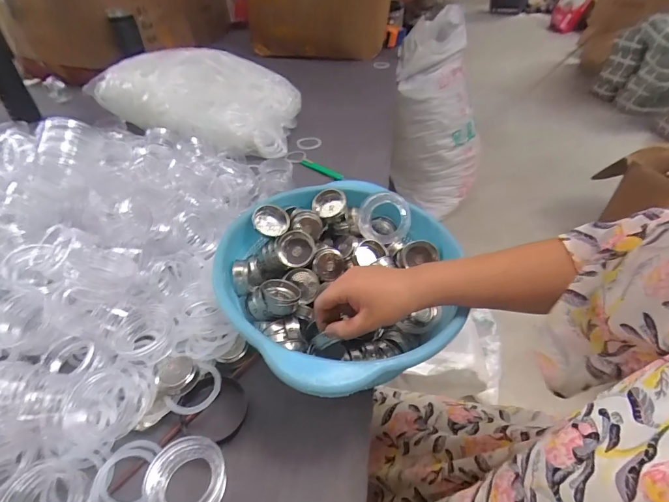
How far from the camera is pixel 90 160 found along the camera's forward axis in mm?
506

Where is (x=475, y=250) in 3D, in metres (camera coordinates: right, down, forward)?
(0.679, -0.005, 1.772)

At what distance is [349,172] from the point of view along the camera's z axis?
1764 millimetres

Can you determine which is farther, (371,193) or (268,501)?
(371,193)

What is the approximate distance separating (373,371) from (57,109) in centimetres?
139.9

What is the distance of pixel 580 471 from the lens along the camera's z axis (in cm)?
22.5

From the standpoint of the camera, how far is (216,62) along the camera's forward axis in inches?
33.93

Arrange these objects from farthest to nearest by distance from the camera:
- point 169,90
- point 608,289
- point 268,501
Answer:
point 169,90 > point 268,501 > point 608,289

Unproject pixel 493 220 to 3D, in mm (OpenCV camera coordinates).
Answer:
(793, -154, 1823)

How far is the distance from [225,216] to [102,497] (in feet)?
1.240

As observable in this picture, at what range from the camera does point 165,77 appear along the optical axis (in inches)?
32.30

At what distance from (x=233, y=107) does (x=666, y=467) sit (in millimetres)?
838

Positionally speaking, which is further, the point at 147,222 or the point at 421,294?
the point at 147,222

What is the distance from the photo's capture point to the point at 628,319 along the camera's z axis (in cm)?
28.8

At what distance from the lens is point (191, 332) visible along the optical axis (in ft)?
1.510

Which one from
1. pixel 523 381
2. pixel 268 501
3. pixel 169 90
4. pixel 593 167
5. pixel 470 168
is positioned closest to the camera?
pixel 268 501

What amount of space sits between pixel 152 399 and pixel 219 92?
65.8 cm

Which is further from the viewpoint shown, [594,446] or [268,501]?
[268,501]

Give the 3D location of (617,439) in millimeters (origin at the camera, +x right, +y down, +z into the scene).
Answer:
(168, 112, 218)

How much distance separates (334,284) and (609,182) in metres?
2.074

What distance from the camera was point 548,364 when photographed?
32.8 cm

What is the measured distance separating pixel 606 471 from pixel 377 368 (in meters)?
0.164

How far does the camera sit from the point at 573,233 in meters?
0.357
